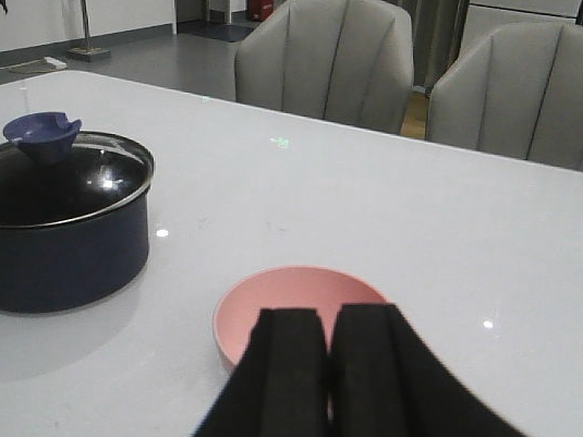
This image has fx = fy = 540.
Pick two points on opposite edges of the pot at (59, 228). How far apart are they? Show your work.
Actual size ≈ 13.1 cm
Edge pixels: (62, 159), (62, 308)
Apparent size = 308 − 159 = 149 px
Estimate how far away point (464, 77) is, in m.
1.238
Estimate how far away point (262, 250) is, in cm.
57.3
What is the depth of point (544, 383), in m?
0.434
